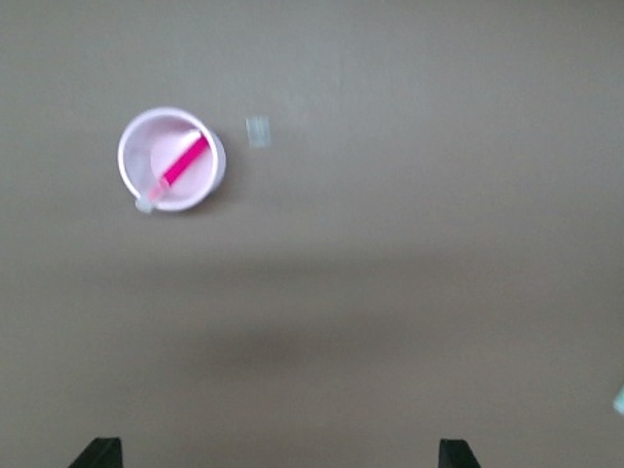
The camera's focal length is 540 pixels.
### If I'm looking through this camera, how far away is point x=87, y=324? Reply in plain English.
Somewhere near 0.60m.

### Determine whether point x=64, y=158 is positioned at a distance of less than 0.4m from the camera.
No

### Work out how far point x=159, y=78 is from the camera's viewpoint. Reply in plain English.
0.57m.

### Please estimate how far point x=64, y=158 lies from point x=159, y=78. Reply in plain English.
Looks like 0.13m.

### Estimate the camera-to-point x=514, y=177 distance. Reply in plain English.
0.60m, roughly.

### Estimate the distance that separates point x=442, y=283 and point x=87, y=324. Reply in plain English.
The distance is about 0.41m.

